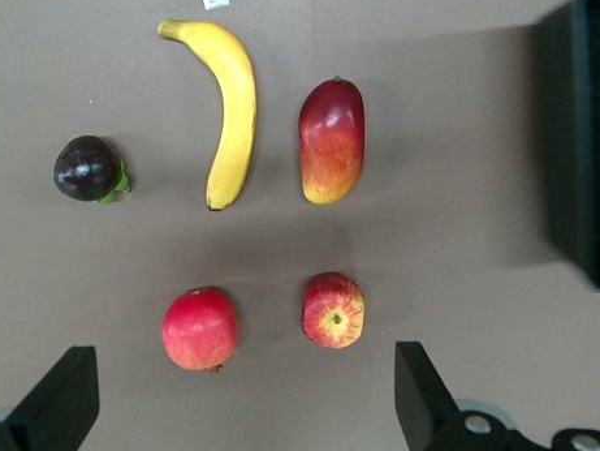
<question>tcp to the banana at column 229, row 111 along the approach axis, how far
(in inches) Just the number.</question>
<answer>12.6</answer>
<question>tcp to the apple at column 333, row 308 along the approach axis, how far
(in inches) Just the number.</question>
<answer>12.6</answer>
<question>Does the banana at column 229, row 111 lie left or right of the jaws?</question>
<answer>left</answer>
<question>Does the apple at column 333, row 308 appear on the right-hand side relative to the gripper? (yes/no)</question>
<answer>yes</answer>
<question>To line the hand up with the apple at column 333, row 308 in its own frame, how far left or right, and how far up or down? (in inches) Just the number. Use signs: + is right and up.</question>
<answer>2.4, -4.2</answer>
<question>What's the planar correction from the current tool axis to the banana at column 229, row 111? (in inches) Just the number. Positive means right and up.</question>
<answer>-1.5, 3.3</answer>
